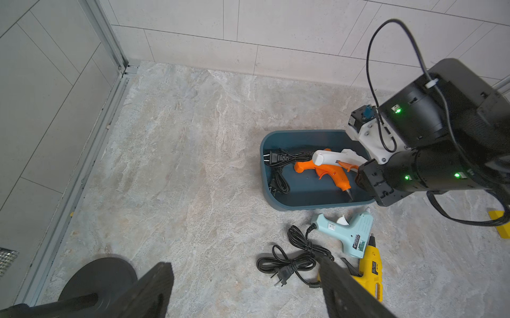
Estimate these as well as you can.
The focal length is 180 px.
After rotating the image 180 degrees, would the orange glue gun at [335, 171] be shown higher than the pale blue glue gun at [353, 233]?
no

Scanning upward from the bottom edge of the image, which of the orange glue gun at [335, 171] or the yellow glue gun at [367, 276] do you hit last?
the orange glue gun

